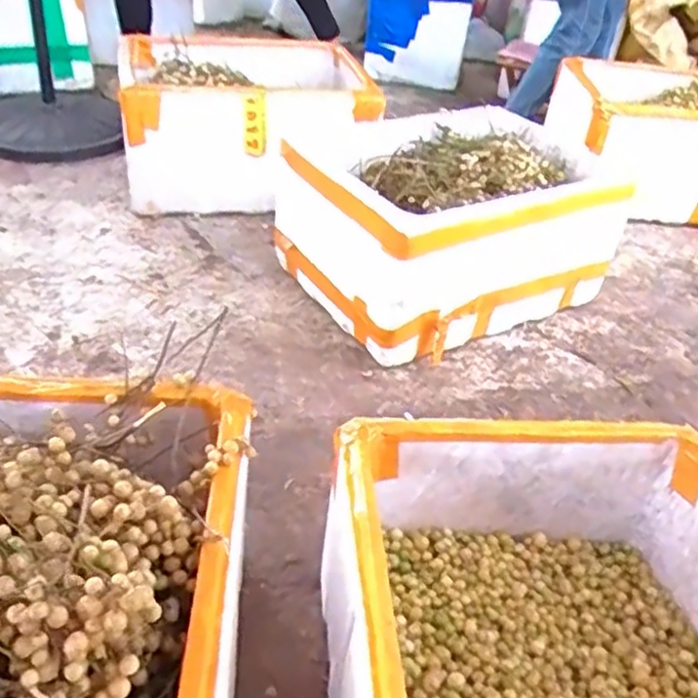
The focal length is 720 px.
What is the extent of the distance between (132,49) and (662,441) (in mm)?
1395

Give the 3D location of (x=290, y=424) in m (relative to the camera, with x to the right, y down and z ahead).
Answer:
(-0.095, 0.122, 1.156)

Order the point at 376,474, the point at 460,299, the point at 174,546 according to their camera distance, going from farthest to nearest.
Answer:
1. the point at 460,299
2. the point at 376,474
3. the point at 174,546

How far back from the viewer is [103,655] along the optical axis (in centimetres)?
51.4

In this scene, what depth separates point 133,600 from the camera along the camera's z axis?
0.501 m

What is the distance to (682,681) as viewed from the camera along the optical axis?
74.8 cm

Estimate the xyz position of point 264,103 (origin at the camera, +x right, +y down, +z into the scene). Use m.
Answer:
(-0.176, -0.511, 1.495)

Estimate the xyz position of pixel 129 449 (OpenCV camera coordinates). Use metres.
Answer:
(-0.229, 0.105, 0.747)

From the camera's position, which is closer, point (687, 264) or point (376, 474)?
point (376, 474)

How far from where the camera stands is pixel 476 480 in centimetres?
83.2

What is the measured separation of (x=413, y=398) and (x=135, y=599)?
769 mm

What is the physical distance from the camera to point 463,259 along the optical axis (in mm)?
1190

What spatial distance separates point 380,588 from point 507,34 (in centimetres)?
251.3

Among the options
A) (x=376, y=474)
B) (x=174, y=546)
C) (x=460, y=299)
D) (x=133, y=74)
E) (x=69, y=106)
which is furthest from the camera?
(x=69, y=106)

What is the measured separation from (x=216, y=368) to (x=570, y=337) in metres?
0.685

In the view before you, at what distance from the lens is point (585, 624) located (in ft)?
2.626

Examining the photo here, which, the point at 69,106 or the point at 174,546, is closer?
the point at 174,546

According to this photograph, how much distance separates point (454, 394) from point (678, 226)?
0.977 meters

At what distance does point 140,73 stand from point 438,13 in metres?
1.101

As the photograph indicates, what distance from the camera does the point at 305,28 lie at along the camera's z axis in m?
2.687

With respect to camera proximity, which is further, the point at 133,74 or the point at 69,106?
the point at 69,106

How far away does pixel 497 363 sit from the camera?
1.315 m

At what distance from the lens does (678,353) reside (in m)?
1.397
